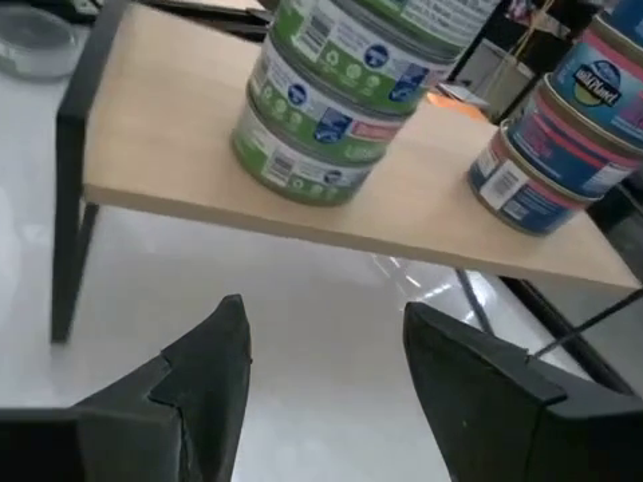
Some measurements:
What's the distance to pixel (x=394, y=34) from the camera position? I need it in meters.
0.173 meters.
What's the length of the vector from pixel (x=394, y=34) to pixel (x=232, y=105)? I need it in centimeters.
13.3 centimeters.
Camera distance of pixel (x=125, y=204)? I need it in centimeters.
19.6 centimeters.
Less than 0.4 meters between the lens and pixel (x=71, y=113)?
Yes.
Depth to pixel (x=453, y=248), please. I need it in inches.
10.8 inches.
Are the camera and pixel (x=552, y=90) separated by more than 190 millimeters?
Yes.
